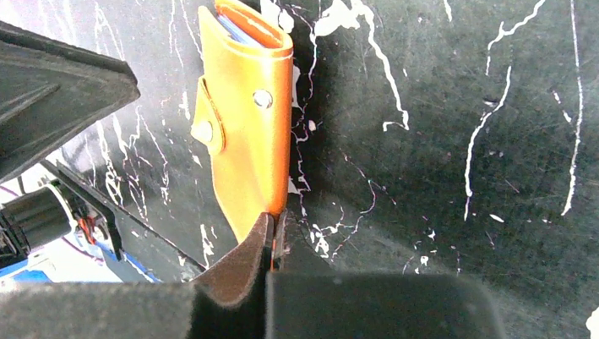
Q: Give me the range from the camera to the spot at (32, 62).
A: 14.9 cm
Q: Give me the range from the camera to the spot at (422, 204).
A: 14.1 cm
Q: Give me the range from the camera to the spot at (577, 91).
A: 9.8 cm
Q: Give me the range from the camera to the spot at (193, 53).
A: 19.2 cm
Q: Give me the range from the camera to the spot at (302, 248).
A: 9.9 cm
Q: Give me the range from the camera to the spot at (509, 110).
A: 11.0 cm
